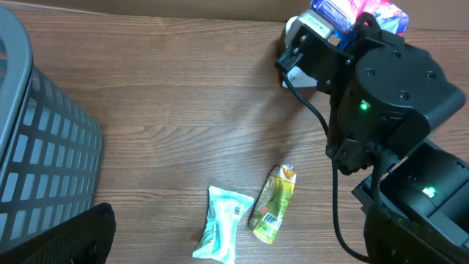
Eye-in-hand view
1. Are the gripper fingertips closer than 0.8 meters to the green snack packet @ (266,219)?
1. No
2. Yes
2.
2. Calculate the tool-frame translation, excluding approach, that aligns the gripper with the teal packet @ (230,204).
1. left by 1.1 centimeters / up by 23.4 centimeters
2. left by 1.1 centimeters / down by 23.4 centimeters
2.
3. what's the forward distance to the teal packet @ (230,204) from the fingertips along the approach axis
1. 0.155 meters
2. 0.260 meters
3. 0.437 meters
2.
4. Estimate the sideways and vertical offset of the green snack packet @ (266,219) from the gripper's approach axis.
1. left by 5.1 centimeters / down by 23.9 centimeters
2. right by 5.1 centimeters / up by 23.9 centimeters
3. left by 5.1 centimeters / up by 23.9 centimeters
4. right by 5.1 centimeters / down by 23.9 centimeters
4.
